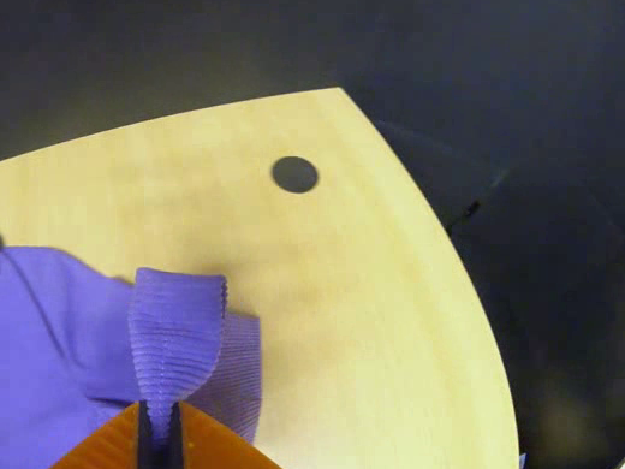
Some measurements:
- camera-to-wooden table at pixel (373, 307) distance (cm): 36.7
- the spot at (376, 297) distance from lens (cm): 37.4
- the spot at (364, 220) camera range (cm): 42.1
- camera range to the spot at (328, 344) (cm): 33.7
- camera depth of the spot at (51, 320) (cm): 27.8
- the spot at (335, 439) depth from viewpoint (cm): 29.2
- the spot at (47, 360) camera distance (cm): 25.6
- measured depth of the spot at (76, 458) (cm): 7.8
